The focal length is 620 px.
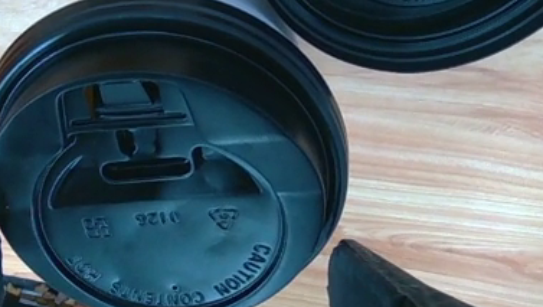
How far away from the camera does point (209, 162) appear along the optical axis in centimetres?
13.0

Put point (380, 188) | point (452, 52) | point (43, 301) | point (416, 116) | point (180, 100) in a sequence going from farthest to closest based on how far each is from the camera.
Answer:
1. point (43, 301)
2. point (380, 188)
3. point (416, 116)
4. point (452, 52)
5. point (180, 100)

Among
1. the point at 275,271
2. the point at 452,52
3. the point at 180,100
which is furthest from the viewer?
the point at 452,52

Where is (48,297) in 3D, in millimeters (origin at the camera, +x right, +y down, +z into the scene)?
(-135, 87, 357)

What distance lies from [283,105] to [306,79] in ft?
0.035

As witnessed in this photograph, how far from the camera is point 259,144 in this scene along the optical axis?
0.127 meters

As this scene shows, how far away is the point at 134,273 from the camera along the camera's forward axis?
142mm

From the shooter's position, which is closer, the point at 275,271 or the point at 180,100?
the point at 180,100

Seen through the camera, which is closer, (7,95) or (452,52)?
(7,95)

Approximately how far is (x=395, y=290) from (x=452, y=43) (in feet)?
0.288

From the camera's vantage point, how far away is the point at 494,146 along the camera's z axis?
27.6 centimetres

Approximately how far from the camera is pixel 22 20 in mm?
239

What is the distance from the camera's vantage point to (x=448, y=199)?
11.50 inches

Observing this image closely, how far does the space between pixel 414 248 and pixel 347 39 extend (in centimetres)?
16.6

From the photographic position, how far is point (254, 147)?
0.419 feet

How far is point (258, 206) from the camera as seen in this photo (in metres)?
0.135

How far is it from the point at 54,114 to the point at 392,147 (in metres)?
0.182

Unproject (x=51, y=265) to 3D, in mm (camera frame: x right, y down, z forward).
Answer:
(-52, 26, 139)

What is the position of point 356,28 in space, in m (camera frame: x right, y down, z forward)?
(0.022, -0.033, 0.170)

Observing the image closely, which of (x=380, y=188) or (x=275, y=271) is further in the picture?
(x=380, y=188)

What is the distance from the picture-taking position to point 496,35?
168 millimetres

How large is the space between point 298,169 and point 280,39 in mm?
29

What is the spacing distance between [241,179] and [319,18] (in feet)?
0.188
